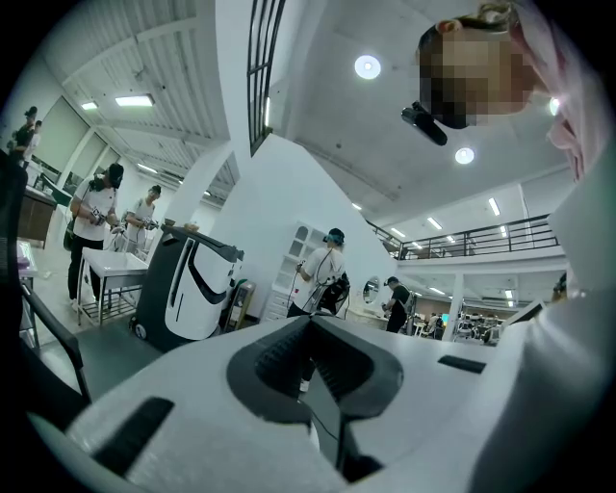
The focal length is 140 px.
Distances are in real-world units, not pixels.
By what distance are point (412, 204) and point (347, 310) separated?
5869mm

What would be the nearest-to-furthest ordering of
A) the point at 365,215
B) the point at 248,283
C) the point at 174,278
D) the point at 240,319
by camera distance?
the point at 174,278
the point at 240,319
the point at 248,283
the point at 365,215

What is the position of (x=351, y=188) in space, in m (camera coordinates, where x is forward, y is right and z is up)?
(6.540, 2.127, 2.718)

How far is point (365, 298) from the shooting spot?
2775mm

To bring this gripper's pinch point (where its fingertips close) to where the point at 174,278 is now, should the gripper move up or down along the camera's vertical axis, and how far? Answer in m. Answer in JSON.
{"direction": "down", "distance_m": 0.199}

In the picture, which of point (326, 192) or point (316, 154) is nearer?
point (326, 192)

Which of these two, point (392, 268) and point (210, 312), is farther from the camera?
point (392, 268)

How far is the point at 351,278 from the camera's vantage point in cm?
269.7

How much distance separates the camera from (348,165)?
537.6cm

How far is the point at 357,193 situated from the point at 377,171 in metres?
1.66

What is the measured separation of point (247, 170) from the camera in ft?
8.04

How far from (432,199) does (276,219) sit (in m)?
6.35

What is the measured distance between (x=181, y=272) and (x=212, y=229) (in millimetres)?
1528

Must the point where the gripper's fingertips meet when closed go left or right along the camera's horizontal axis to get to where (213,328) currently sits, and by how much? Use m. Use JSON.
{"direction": "left", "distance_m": 0.856}

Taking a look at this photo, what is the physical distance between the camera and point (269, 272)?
2.28 metres

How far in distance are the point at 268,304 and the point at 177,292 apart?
111.4 centimetres

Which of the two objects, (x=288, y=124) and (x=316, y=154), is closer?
(x=288, y=124)

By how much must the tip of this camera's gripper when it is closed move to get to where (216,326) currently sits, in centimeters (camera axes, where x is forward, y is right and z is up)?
(104.0, -88.6, -73.8)

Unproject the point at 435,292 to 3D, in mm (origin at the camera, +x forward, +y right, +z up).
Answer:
(5033, 5687, -2114)

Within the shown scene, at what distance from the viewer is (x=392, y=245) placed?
545.7 centimetres

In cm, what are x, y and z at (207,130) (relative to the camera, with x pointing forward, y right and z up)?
(167.0, -159.0, 182.2)

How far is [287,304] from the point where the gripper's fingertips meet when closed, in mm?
1858

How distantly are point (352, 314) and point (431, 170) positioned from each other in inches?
214.03

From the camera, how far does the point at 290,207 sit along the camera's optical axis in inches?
99.27

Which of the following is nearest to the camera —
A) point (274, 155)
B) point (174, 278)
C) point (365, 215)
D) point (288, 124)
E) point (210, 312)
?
point (174, 278)

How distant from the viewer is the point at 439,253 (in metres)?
4.11

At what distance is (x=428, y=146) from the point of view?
10.476ft
